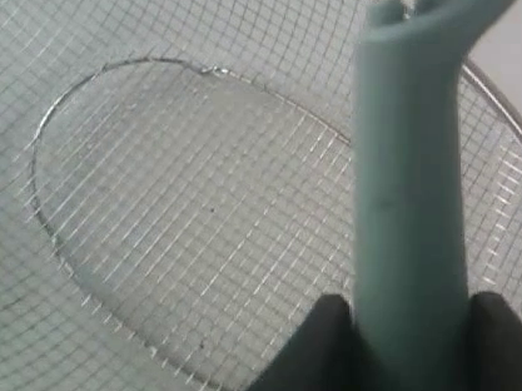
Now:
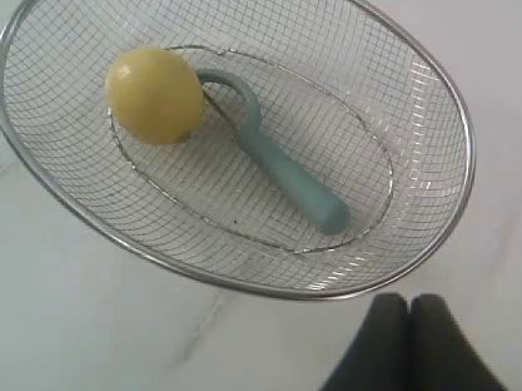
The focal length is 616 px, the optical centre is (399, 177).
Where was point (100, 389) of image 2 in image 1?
out of view
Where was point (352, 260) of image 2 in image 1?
out of view
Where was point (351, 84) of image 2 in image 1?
hidden
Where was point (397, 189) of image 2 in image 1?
hidden
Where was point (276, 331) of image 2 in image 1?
out of view
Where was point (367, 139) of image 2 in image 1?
hidden
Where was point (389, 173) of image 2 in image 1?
hidden
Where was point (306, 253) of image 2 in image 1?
out of view
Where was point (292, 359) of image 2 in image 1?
out of view
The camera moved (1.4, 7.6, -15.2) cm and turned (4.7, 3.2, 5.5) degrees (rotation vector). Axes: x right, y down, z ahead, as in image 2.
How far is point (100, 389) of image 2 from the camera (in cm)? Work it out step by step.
In image 1: out of view, so can't triangulate
Estimated depth ≈ 37.2 cm
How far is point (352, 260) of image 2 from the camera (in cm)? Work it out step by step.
In image 1: out of view, so can't triangulate
Estimated depth ≈ 41.3 cm
